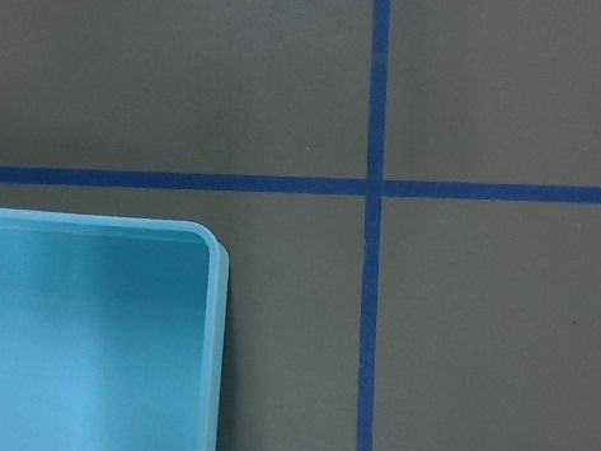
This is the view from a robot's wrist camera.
Looking at this photo, what's the depth of the spot at (121,393) in inches? A rough figure will do. 14
Camera-to-spot at (372,290) range in inches? A rough figure will do. 15
The spot at (372,290) is how far from the spot at (28,315) in inches? A rough figure will do. 9
What depth would a depth sensor at the camera report for the spot at (343,24) in inches? A rough figure will do. 15
In this picture, how far from the camera is the spot at (71,302) in inches? A rough figure will do. 15
